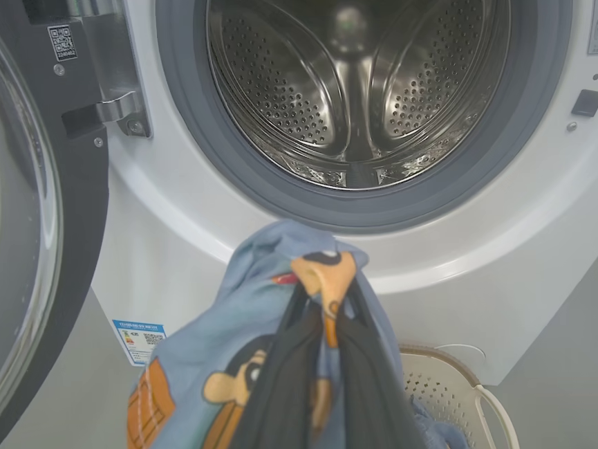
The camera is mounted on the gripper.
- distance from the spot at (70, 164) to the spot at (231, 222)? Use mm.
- Roughly 158 millimetres.
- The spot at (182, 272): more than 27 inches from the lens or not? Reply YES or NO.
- NO
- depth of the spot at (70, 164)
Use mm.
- I'd estimate 254 millimetres.
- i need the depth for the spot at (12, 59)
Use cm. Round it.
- The depth is 20 centimetres.
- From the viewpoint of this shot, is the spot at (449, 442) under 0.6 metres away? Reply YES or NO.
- YES
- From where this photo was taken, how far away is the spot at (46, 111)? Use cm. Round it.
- Roughly 23 centimetres.
